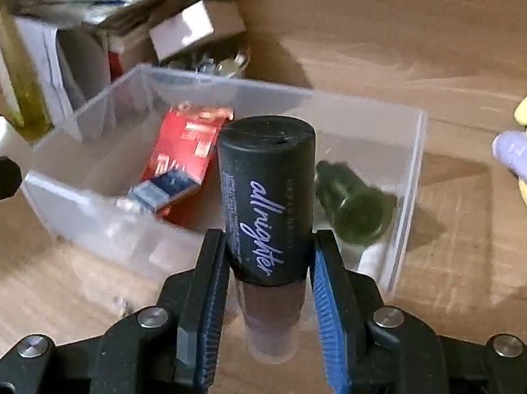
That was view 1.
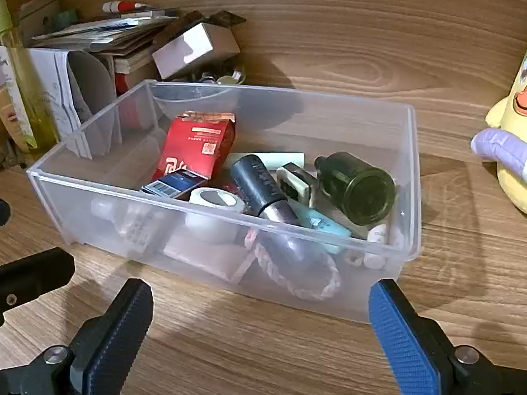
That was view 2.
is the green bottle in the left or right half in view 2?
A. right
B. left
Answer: A
